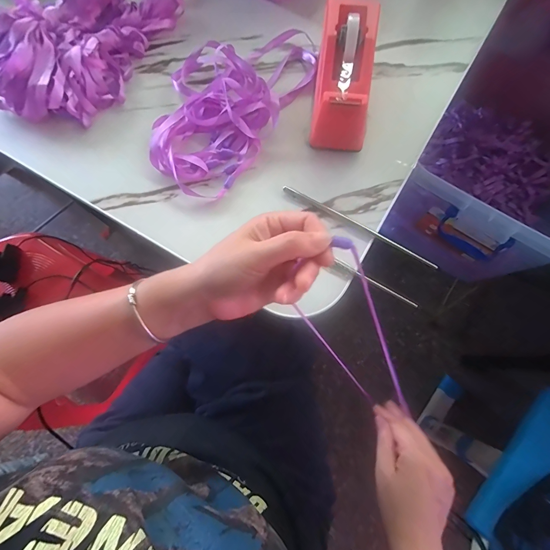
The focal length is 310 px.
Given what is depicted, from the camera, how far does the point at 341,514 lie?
35.67 inches

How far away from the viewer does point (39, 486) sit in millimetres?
190

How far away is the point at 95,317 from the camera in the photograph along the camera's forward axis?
0.247m

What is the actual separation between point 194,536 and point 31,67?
49.8 cm

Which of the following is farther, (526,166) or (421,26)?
(526,166)

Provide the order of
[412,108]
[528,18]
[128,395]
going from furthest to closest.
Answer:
[528,18]
[128,395]
[412,108]

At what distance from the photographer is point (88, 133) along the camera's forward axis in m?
0.385

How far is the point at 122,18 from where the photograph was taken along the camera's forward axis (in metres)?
0.401

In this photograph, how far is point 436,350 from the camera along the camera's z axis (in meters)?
1.006

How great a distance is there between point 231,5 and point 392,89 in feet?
0.859

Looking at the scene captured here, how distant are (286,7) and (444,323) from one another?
952 millimetres

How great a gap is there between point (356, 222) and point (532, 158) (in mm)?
572

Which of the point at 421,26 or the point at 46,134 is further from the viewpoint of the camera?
the point at 421,26

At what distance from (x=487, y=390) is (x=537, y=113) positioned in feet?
2.240

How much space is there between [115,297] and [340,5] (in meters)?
0.376

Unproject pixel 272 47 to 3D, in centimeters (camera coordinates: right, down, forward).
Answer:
(-0.3, -30.0, 41.1)

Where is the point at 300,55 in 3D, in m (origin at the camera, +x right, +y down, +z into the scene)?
(0.032, -0.284, 0.404)

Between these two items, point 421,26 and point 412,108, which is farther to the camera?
point 421,26

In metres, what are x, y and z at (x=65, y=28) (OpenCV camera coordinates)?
(-0.264, -0.312, 0.393)

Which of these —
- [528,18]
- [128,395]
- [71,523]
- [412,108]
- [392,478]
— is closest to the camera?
[71,523]

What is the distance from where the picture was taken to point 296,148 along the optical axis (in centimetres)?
37.4

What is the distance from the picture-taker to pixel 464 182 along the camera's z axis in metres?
0.640

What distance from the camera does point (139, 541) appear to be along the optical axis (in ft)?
0.595
